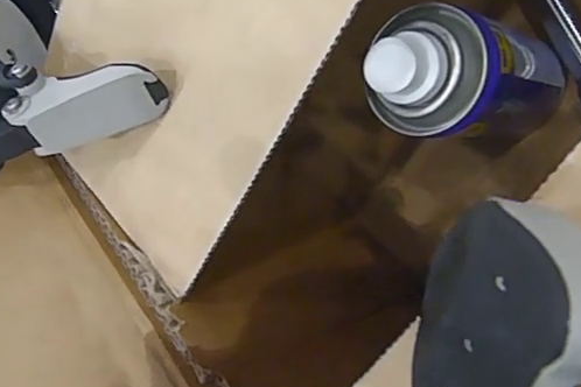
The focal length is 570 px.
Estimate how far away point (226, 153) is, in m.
0.177
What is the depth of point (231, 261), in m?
0.231
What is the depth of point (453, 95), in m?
0.165
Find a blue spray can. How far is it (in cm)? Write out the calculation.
Pixel: (446, 75)
Endpoints: (449, 5), (473, 126)
Apparent size = sqrt((473 - 449)^2 + (126 - 5)^2) = 123 px
Physical size ≈ 3.8 cm
Depth = focal length * physical size / apparent size = 570 * 3.8 / 123 = 17.6 cm
